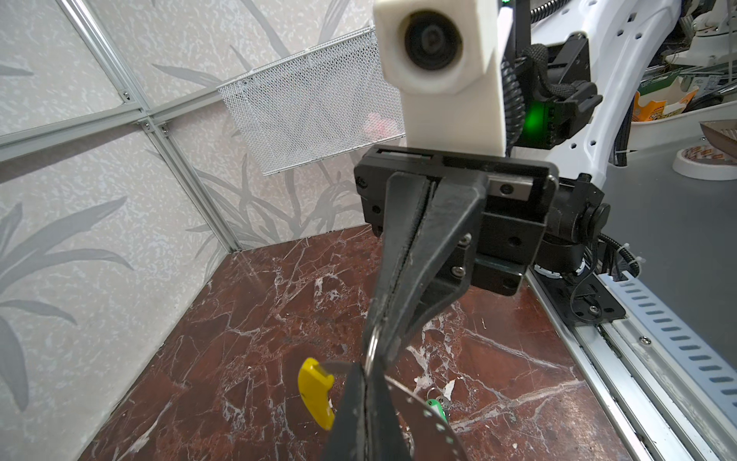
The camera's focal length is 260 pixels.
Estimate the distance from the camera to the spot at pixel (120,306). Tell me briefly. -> It's 51.3 cm away.
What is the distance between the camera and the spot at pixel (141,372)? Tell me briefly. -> 49.4 cm or so.
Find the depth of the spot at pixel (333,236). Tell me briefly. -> Looks like 67.5 cm.
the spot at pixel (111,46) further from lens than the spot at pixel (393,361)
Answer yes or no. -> Yes
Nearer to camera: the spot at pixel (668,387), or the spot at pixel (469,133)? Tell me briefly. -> The spot at pixel (469,133) is nearer the lens.
